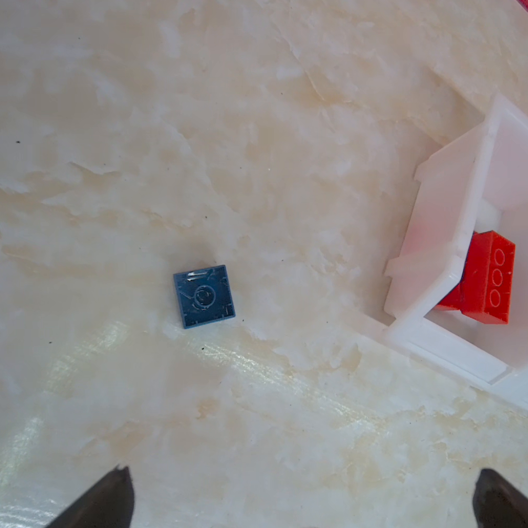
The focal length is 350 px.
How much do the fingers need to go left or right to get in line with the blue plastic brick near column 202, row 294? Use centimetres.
5.9 centimetres to the left.

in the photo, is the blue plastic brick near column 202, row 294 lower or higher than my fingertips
Higher.

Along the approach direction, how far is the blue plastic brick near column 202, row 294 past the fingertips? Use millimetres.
133 millimetres.

